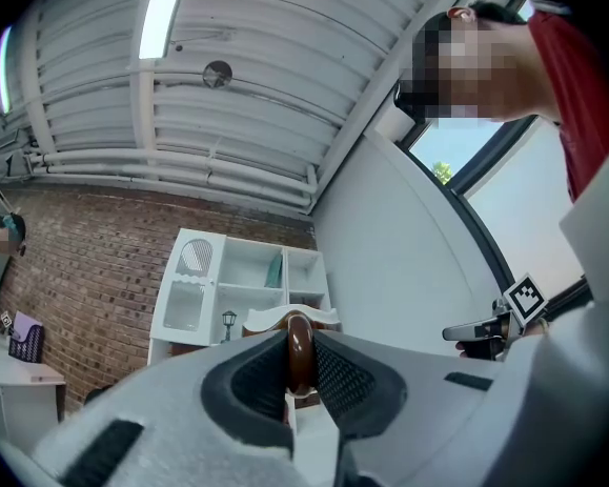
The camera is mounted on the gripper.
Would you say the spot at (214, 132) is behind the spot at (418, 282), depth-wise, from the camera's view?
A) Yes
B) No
A
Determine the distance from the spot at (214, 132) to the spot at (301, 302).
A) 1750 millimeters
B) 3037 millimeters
A
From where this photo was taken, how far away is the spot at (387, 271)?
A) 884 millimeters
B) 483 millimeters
A
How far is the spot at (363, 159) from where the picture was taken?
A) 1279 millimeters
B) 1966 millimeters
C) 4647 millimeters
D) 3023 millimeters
A
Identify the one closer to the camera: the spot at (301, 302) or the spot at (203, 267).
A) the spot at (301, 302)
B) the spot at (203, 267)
B
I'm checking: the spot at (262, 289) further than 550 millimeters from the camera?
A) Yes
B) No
A
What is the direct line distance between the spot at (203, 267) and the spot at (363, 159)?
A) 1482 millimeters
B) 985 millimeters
A
